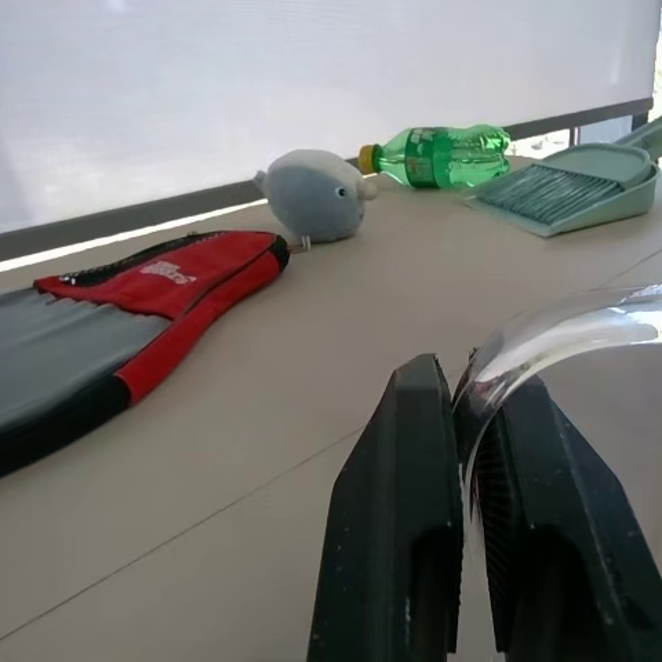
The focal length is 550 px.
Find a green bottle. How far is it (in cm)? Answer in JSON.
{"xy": [428, 157], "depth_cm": 54.9}
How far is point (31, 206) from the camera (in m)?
0.563
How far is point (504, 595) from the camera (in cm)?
6.6
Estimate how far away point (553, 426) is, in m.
0.071
